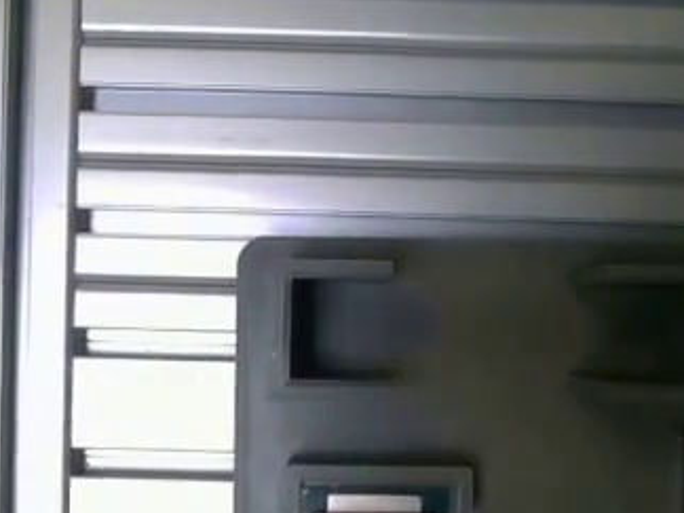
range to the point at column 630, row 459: 0.264 meters
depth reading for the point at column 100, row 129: 0.277 meters
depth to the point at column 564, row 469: 0.264 meters
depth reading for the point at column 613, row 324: 0.267 meters
